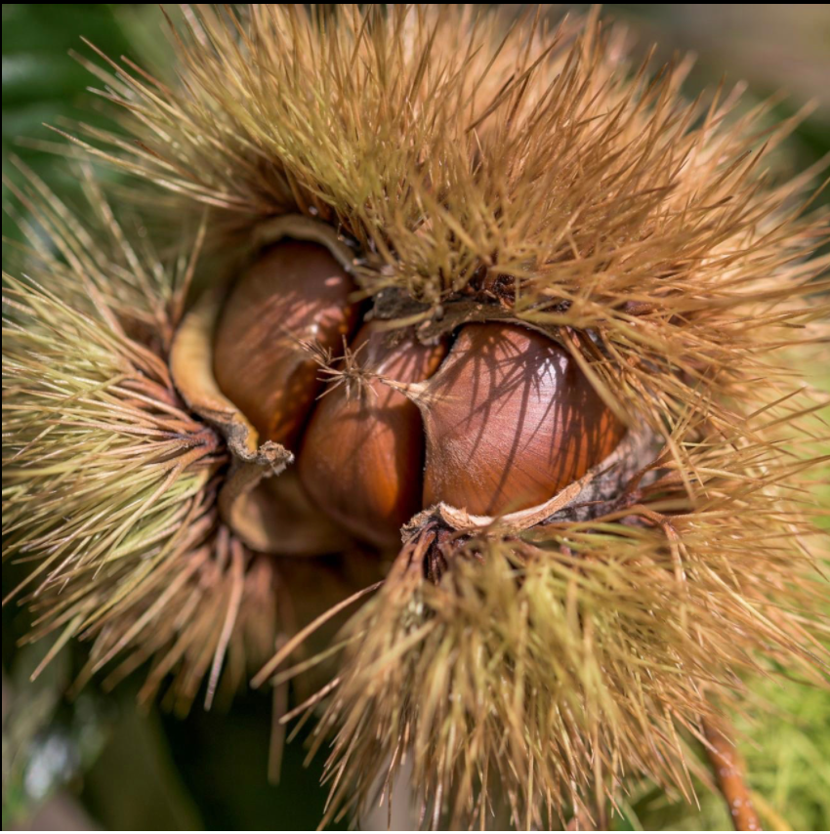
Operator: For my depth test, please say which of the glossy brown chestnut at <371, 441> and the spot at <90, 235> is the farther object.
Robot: The spot at <90, 235>
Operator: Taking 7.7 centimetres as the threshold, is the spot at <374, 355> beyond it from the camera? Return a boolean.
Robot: True
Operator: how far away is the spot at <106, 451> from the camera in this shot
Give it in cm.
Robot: About 13.0 centimetres
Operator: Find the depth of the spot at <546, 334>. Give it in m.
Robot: About 0.124 metres
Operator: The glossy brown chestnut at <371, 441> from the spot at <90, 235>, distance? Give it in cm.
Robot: About 6.8 centimetres
